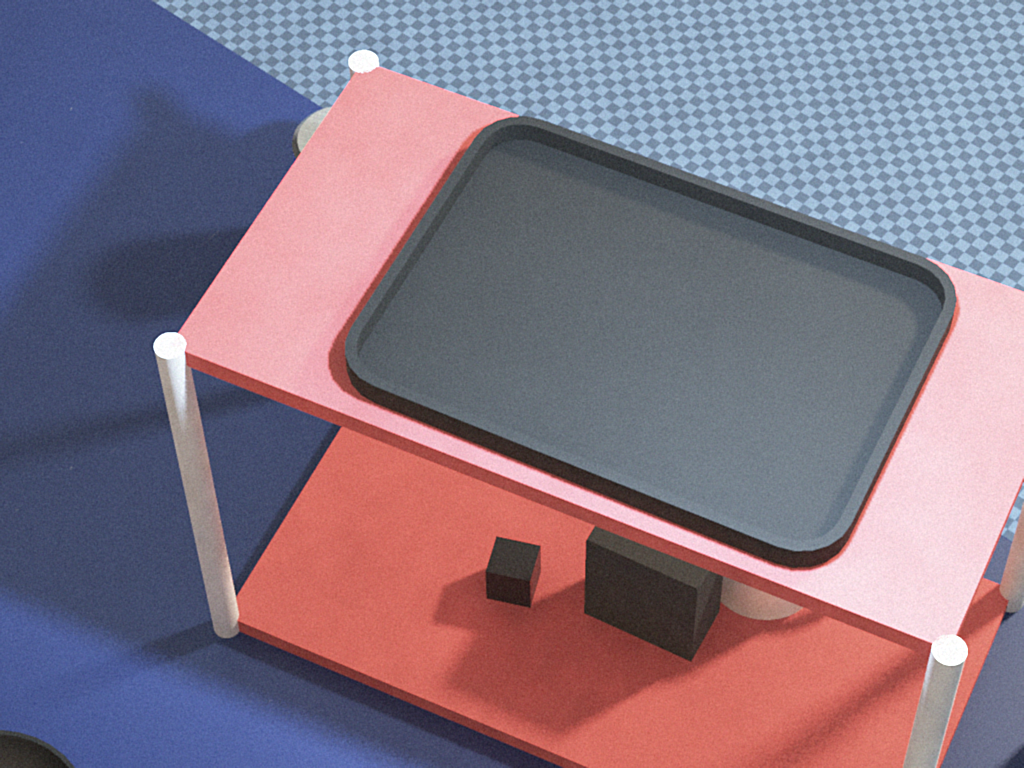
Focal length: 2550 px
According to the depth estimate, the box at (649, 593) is 1.57 m from the camera.
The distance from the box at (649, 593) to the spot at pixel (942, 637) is 0.31 m.
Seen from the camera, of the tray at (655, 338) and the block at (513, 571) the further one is the block.
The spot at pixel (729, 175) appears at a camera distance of 3.01 m.
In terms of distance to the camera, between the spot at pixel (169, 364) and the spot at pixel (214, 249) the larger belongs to the spot at pixel (214, 249).
